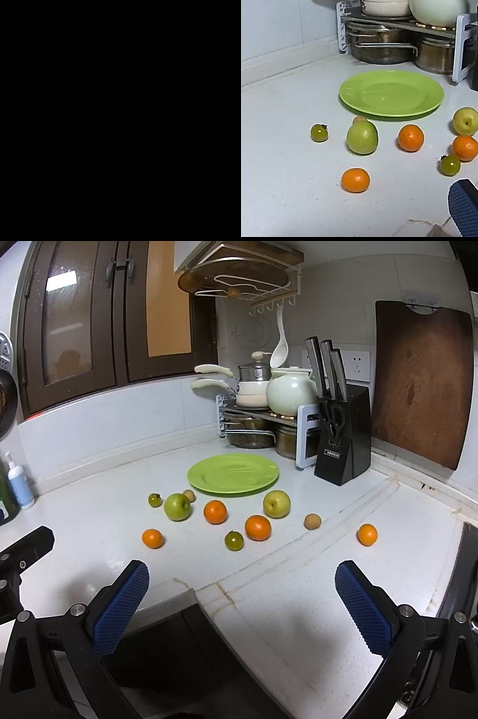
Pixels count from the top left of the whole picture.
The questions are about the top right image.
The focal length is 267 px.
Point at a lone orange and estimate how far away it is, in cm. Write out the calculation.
Location: (356, 180)
Endpoints: (340, 180), (369, 180)
Size in pixels = 369 − 340 = 29 px
Actual size ≈ 3.7 cm
Distance from the camera = focal length × actual size / size in pixels = 267 × 3.7 / 29 = 34.1 cm
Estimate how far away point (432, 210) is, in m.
0.29
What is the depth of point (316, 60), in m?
0.80
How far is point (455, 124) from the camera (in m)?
0.41
